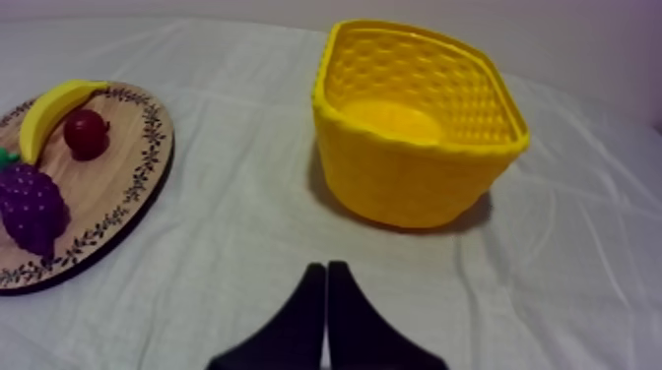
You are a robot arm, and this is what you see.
### Give me the direct distance from the spot at pixel column 401, row 144 to the basket located at column 424, row 157. In mm, please.
The 3D distance between the spot at pixel column 401, row 144 and the basket located at column 424, row 157 comes to 21mm.

### quick q: the spot at pixel column 277, row 156 under 200mm from the cam? Reply YES or NO.
NO

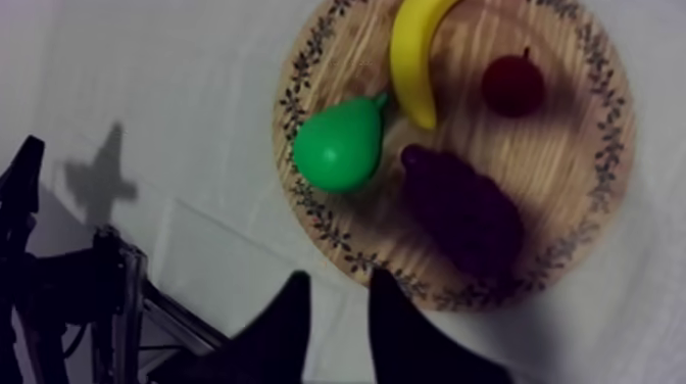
### Give me the direct distance from the spot at pixel column 358, row 196 to the spot at pixel column 468, row 299. In mm, please.
The 3D distance between the spot at pixel column 358, row 196 and the spot at pixel column 468, row 299 comes to 127mm.

### quick q: the spot at pixel column 349, row 175 under 500mm from the cam? Reply YES or NO.
YES

